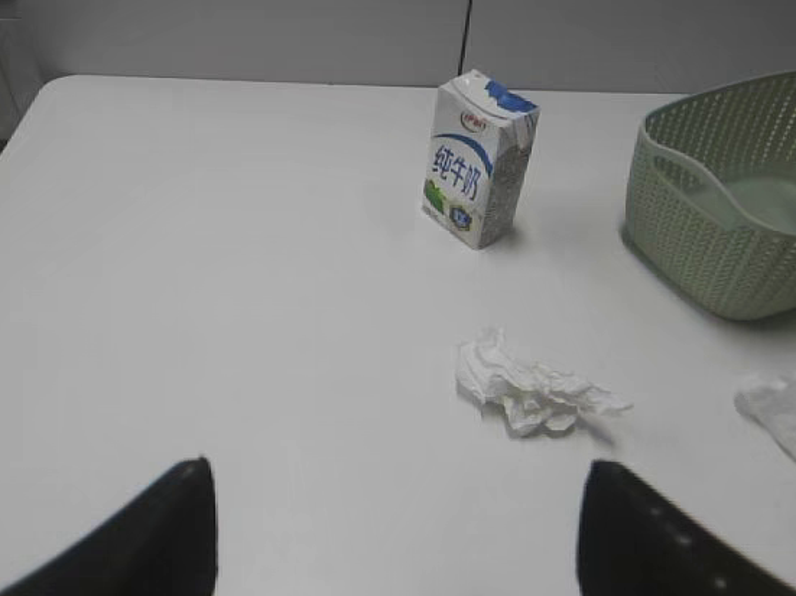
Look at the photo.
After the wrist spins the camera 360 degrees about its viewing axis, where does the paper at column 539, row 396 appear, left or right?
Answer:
right
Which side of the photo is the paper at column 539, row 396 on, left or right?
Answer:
right
